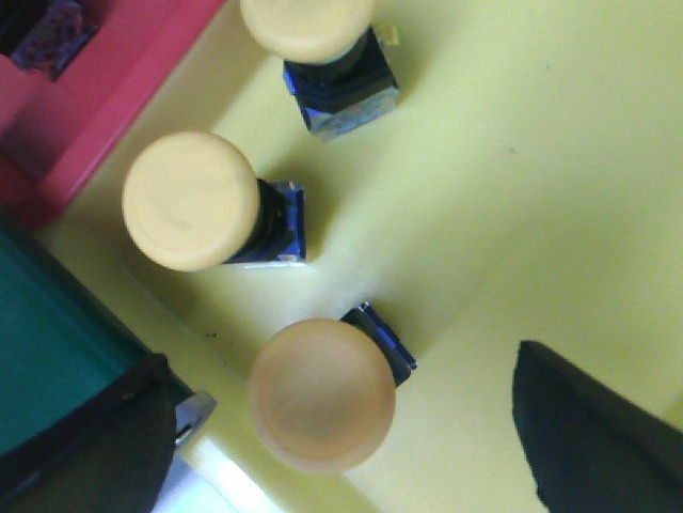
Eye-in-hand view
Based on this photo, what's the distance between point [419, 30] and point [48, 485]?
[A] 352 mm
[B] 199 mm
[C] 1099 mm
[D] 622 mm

[B]

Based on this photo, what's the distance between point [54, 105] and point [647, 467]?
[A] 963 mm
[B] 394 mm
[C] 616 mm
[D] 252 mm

[D]

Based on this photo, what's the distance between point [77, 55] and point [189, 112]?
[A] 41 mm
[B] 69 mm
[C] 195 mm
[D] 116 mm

[B]

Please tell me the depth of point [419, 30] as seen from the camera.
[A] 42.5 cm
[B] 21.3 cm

[B]

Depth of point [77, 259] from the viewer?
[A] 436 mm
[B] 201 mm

[B]

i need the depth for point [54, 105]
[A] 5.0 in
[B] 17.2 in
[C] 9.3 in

[C]

